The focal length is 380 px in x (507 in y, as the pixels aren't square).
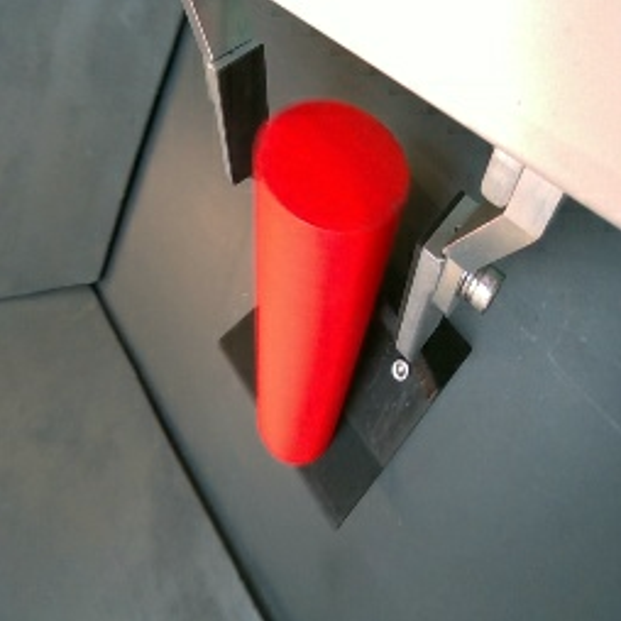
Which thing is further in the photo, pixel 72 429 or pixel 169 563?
pixel 72 429

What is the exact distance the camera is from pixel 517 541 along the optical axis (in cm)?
20.8

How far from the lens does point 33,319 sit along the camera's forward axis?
0.389 metres

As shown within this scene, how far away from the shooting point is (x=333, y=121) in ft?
0.435

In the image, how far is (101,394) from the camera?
1.183 ft

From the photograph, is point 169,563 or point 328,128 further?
point 169,563

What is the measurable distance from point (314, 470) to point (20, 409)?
11.92 inches

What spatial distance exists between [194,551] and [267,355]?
0.695 feet

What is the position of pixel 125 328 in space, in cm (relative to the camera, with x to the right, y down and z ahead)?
(-18.8, 1.4, 38.3)

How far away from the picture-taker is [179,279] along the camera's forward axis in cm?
33.4

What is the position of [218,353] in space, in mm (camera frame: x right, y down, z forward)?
(-76, 27, 316)

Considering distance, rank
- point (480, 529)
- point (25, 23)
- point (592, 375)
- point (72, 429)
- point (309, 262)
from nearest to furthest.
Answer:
1. point (309, 262)
2. point (592, 375)
3. point (480, 529)
4. point (25, 23)
5. point (72, 429)

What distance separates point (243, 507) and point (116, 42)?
30.4cm

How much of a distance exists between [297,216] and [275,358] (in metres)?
0.066

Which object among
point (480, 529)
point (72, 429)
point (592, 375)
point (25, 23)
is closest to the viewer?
point (592, 375)

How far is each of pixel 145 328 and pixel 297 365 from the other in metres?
0.258

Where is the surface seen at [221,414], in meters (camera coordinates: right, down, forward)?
(-0.075, 0.066, 0.320)

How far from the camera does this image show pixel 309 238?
113 mm

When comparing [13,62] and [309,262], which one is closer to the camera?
[309,262]

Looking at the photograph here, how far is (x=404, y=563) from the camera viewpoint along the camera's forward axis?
24.3 cm

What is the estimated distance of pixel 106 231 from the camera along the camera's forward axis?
1.212 feet

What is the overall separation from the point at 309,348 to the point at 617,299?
0.147 m

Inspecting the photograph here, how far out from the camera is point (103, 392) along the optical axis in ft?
1.185
